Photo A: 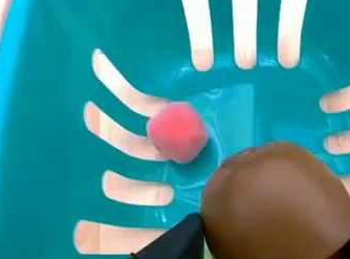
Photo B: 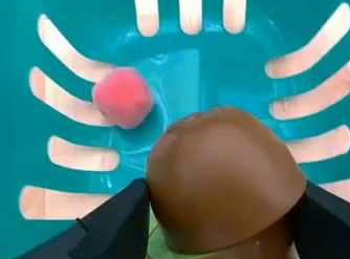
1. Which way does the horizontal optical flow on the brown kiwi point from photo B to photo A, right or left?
right
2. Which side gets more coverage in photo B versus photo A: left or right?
right
